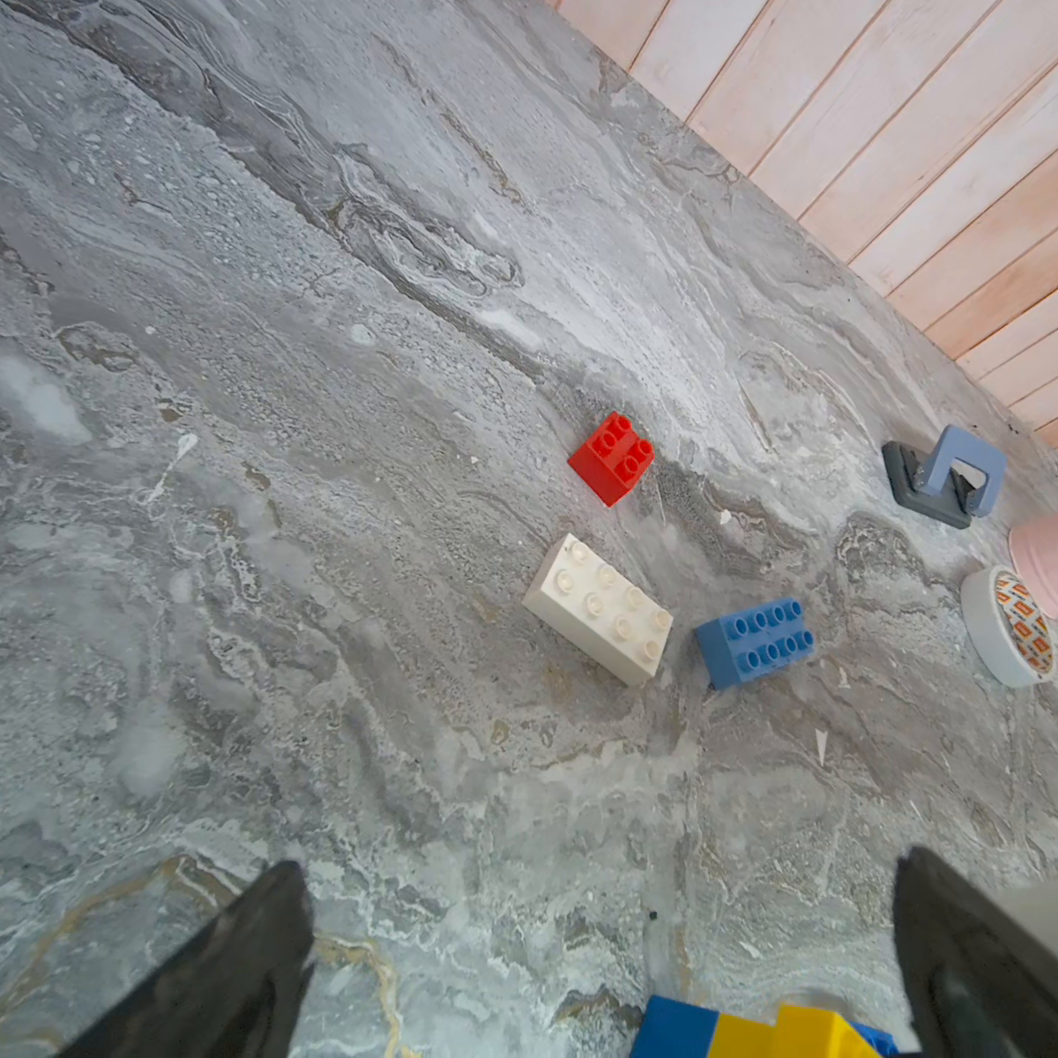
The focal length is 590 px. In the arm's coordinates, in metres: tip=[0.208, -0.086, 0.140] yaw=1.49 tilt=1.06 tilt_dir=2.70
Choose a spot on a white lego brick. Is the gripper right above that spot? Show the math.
White lego brick: pixel (579, 597)
Spot straight below the gripper: (386, 879)
Error right in the picture ≈ 0.059 m
Error up in the picture ≈ 0.099 m
Picture right, in the arm's axes = (cos(yaw), sin(yaw)) = (cos(1.49), sin(1.49)) = (0.081, 0.997)
Picture up, in the arm's axes = (-sin(yaw), cos(yaw)) = (-0.997, 0.081)
Move = error right · picture right + error up · picture up = 0.059 · (0.081, 0.997) + 0.099 · (-0.997, 0.081) = (-0.094, 0.067) m
New position = tip + move = (0.208, -0.086) + (-0.094, 0.067) = (0.114, -0.019) m
Distance to move = √((-0.094)² + 0.067²) = 0.115 m
Lined up (within 0.02 m)? 0.115 ≥ 0.02, so no
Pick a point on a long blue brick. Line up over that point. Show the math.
Long blue brick: pixel (756, 641)
Spot straight below the gripper: (386, 879)
Error right in the picture ≈ 0.164 m
Error up in the picture ≈ 0.100 m
Picture right, in the arm's axes = (cos(yaw), sin(yaw)) = (cos(1.49), sin(1.49)) = (0.081, 0.997)
Picture up, in the arm's axes = (-sin(yaw), cos(yaw)) = (-0.997, 0.081)
Move = error right · picture right + error up · picture up = 0.164 · (0.081, 0.997) + 0.100 · (-0.997, 0.081) = (-0.086, 0.172) m
New position = tip + move = (0.208, -0.086) + (-0.086, 0.172) = (0.122, 0.086) m
Distance to move = √((-0.086)² + 0.172²) = 0.192 m
Already lined up (within 0.02 m)? 0.192 ≥ 0.02, so no
